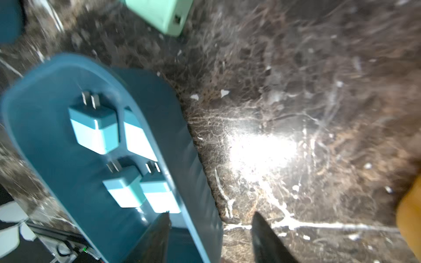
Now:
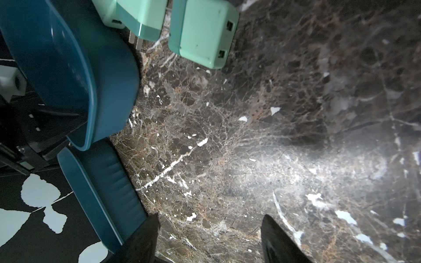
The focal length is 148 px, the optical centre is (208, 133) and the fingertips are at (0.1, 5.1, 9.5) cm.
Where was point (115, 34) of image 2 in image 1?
out of view
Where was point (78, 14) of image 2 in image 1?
out of view
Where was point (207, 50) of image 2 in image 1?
[161, 8]
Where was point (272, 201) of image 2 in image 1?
[214, 176]
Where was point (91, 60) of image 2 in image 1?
out of view
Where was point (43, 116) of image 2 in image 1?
out of view
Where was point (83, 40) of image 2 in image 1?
out of view
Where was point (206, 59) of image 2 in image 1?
[159, 19]
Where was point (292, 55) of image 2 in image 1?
[244, 42]
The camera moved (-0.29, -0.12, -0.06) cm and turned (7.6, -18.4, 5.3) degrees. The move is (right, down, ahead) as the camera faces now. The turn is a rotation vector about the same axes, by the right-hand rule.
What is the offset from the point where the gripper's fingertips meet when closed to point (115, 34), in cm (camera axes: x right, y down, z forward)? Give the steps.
Same point in image 1: out of view, so can't triangulate
Depth ≈ 17.3 cm
Right of the camera ≈ -10.9 cm
Down from the camera ≈ -10.8 cm
Offset = (right, down, depth) - fingertips = (-10.9, -10.8, 17.3) - (0.1, 5.1, 9.5) = (-11.0, -15.9, 7.8) cm
Would closing now pinch that exact spot? no
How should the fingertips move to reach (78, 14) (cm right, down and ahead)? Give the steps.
Same point in image 1: out of view, so can't triangulate
Depth ≈ 14.8 cm
Right of the camera ≈ -13.1 cm
Down from the camera ≈ -11.2 cm
Offset = (right, down, depth) - fingertips = (-13.1, -11.2, 14.8) - (0.1, 5.1, 9.5) = (-13.2, -16.3, 5.3) cm
Would closing now pinch that exact spot? no
